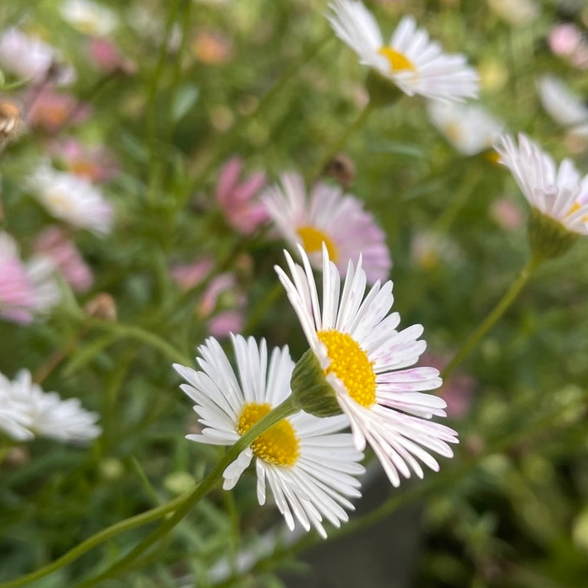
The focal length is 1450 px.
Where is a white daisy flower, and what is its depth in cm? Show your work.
Location: (369, 364)
Opposite edges: (302, 248), (430, 468)
Apparent span = √((430 − 302)² + (468 − 248)²) = 255 px
Real span ≈ 2.3 cm
Distance from the camera = focal length × real span ÷ apparent span = 1450 × 2.3 ÷ 255 = 13.1 cm
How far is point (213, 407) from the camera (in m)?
0.132
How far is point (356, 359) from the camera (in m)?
0.135
